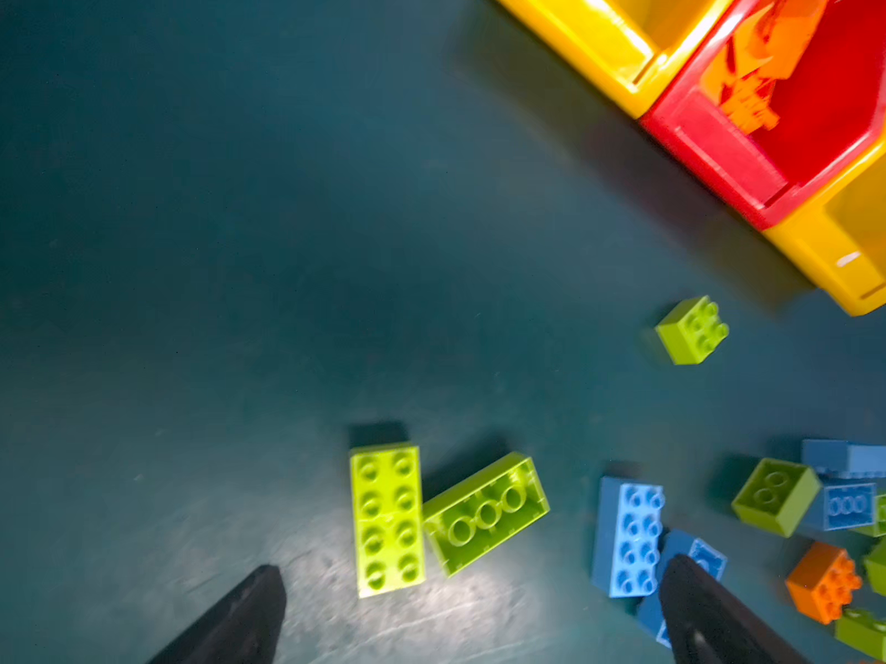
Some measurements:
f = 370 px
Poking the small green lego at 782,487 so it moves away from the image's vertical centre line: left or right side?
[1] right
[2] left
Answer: 2
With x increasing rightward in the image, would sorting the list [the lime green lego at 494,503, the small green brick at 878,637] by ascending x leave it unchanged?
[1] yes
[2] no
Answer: 1
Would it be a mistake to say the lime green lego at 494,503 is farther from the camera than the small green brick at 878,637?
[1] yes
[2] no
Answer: 1
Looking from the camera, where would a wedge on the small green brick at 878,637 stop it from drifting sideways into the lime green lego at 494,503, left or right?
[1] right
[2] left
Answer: 2
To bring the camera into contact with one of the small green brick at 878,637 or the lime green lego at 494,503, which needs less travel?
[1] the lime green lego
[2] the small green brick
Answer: 1
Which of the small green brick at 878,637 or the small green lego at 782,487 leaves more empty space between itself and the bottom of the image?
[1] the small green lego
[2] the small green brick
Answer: 1
